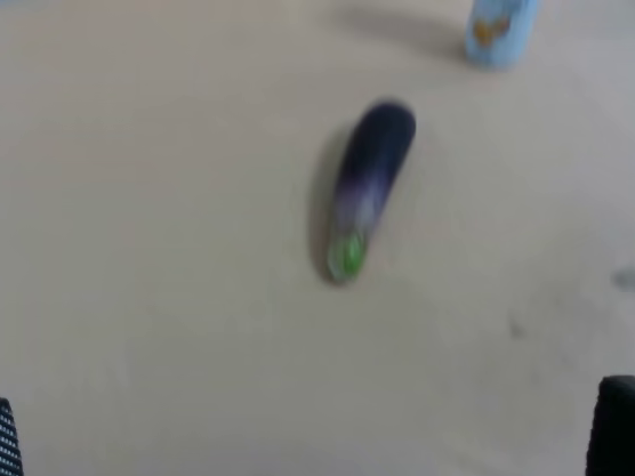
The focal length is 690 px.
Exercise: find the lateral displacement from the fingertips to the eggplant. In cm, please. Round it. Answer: right by 6 cm
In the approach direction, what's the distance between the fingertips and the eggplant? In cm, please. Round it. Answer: 35 cm
